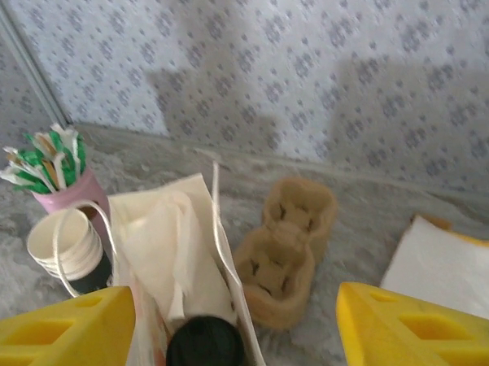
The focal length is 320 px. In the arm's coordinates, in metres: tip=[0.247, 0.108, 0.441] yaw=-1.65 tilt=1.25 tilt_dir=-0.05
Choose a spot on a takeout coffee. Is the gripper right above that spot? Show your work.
Takeout coffee: pixel (207, 347)
Where the gripper would land: below the image
Gap right in the image ≈ -0.057 m
Gap up in the image ≈ 0.081 m
Image right, in the arm's axes = (cos(yaw), sin(yaw)) = (cos(-1.65), sin(-1.65)) = (-0.079, -0.997)
Image up, in the arm's axes = (-sin(yaw), cos(yaw)) = (0.997, -0.079)
Move = gap right × image right + gap up × image up = -0.057 × (-0.079, -0.997) + 0.081 × (0.997, -0.079) = (0.085, 0.050) m
Goal = tip + move = (0.247, 0.108) + (0.085, 0.050) = (0.332, 0.158) m
Distance to move = √(0.085² + 0.050²) = 0.099 m
Lined up (within 0.02 m)? 0.099 ≥ 0.02, so no
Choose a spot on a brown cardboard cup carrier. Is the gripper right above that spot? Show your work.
Brown cardboard cup carrier: pixel (284, 260)
Where the gripper would land: below the image
Gap right in the image ≈ 0.045 m
Gap up in the image ≈ 0.206 m
Image right, in the arm's axes = (cos(yaw), sin(yaw)) = (cos(-1.65), sin(-1.65)) = (-0.079, -0.997)
Image up, in the arm's axes = (-sin(yaw), cos(yaw)) = (0.997, -0.079)
Move = gap right × image right + gap up × image up = 0.045 × (-0.079, -0.997) + 0.206 × (0.997, -0.079) = (0.202, -0.061) m
Goal = tip + move = (0.247, 0.108) + (0.202, -0.061) = (0.449, 0.047) m
Distance to move = √(0.202² + (-0.061)²) = 0.211 m
Lined up (within 0.02 m)? 0.211 ≥ 0.02, so no
